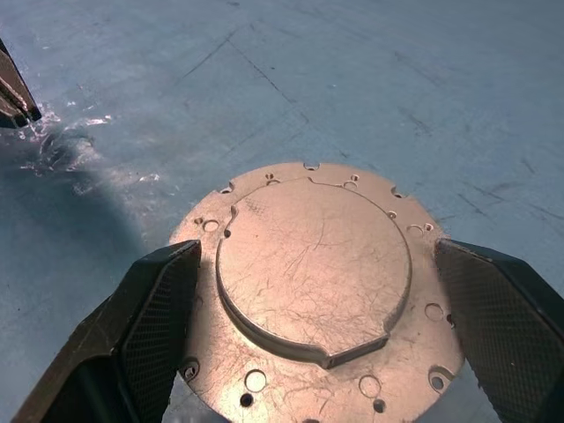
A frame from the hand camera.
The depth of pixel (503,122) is 19.4 centimeters.
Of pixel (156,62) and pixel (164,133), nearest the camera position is pixel (164,133).
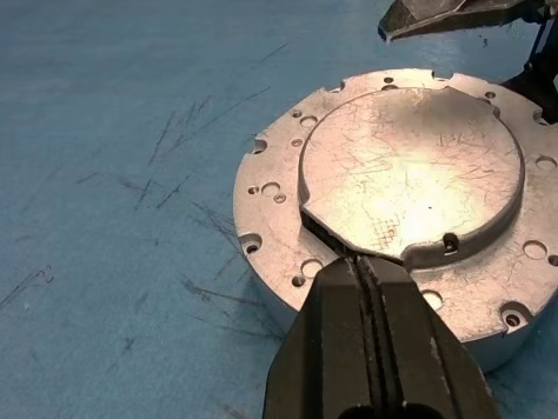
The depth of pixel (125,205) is 18.7 centimeters.
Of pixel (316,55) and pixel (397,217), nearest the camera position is pixel (397,217).
